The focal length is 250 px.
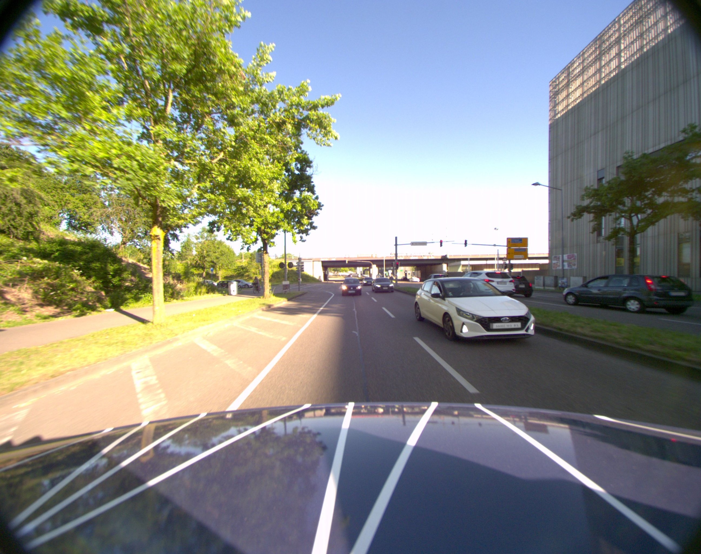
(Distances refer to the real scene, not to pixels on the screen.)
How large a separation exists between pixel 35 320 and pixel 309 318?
981 cm

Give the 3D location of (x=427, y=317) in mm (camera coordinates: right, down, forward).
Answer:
(2204, 1110, 7156)

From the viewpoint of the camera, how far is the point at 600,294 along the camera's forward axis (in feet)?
33.5

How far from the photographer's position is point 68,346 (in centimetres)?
607

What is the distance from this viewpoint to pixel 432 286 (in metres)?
7.84

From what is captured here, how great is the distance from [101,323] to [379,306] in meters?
11.4

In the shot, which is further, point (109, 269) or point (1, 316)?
point (109, 269)

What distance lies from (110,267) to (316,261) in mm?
59998

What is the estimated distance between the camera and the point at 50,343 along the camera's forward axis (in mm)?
6367

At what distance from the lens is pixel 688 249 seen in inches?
769

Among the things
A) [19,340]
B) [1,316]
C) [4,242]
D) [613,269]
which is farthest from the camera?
[613,269]

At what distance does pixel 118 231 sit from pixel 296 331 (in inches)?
895

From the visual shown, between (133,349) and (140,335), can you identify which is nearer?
(133,349)

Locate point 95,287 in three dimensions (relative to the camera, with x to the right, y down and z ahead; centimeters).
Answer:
(-1338, 42, 1282)

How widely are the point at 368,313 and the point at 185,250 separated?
3467 cm

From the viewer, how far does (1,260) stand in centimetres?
1000

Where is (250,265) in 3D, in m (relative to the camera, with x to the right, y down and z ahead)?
(-29.19, -4.01, 70.65)

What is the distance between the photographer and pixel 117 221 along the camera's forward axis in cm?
1914

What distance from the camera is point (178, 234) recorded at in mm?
8766

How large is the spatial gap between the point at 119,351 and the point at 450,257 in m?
71.4

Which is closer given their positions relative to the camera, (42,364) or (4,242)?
(42,364)

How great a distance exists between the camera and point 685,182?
52.1ft

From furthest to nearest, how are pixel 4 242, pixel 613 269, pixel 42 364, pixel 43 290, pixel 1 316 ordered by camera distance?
pixel 613 269 → pixel 4 242 → pixel 43 290 → pixel 1 316 → pixel 42 364
